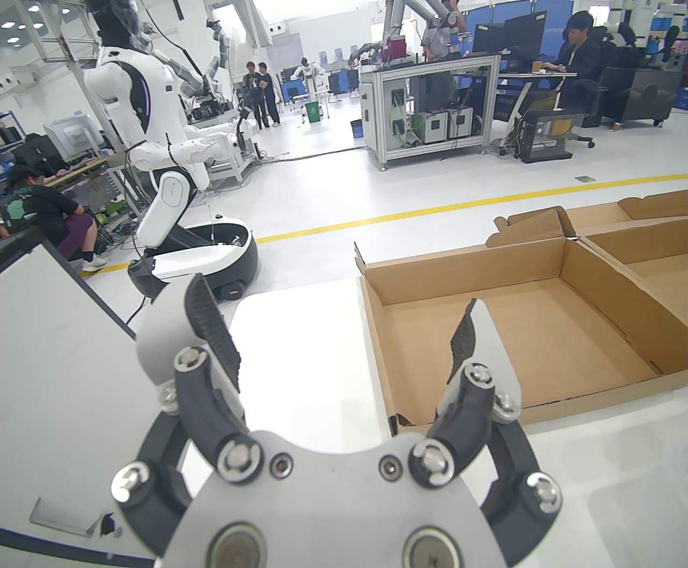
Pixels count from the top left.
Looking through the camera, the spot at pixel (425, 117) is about 2.67 m away.
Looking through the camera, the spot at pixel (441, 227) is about 1.86 m away.
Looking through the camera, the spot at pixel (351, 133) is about 4.37 m away.
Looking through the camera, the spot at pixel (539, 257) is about 0.38 m away.
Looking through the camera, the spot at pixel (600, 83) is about 2.17 m away.
